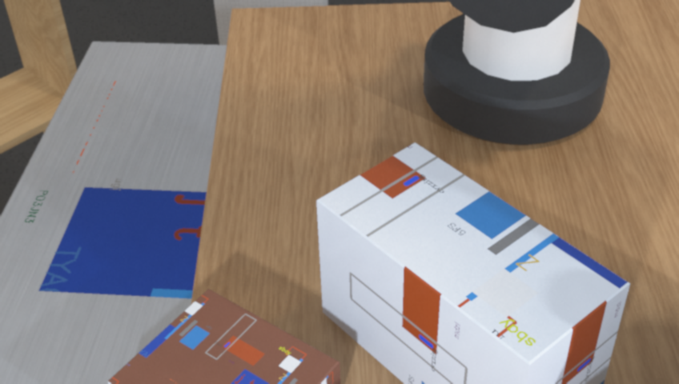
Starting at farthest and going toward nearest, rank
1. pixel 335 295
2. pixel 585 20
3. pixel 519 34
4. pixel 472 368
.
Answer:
pixel 585 20, pixel 519 34, pixel 335 295, pixel 472 368

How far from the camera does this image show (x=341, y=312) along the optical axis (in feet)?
1.57

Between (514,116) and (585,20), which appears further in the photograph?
(585,20)

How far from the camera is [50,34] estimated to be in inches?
58.82

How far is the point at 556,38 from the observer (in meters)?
0.58

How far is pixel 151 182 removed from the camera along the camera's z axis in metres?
0.58

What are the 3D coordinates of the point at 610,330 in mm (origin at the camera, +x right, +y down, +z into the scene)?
(119, 61, 413)

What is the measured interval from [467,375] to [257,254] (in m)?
0.17

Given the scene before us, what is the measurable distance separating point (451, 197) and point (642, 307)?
13.3cm

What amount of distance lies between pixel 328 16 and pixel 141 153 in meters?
0.20

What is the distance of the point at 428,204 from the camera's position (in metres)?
0.44

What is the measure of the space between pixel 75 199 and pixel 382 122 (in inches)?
7.95

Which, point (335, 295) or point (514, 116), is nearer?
point (335, 295)

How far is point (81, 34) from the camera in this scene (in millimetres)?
2272

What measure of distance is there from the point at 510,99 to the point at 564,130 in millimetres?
43

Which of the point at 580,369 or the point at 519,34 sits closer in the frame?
the point at 580,369

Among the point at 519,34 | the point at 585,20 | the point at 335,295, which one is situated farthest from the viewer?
the point at 585,20

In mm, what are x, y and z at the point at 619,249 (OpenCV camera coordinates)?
(157, 32, 527)

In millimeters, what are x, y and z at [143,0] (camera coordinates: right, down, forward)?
(-498, -488, 2386)

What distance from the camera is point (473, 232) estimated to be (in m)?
0.42

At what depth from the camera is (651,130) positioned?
60.8 centimetres

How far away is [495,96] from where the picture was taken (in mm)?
580

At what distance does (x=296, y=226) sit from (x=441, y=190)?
0.420 feet
